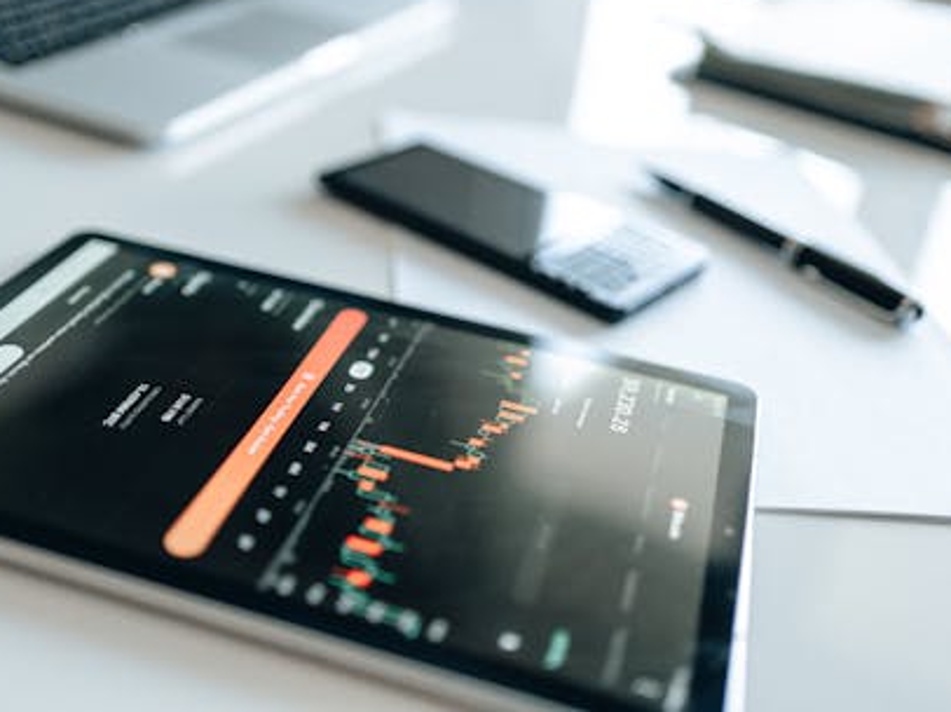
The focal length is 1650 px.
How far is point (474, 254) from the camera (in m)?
0.715
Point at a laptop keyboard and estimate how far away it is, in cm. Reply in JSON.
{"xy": [76, 8], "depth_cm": 88.8}
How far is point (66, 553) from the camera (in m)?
0.551
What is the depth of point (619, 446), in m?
0.601
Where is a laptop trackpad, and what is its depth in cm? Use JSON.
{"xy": [263, 36], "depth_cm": 89.1}
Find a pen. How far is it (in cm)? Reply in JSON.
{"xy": [806, 258], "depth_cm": 72.9}
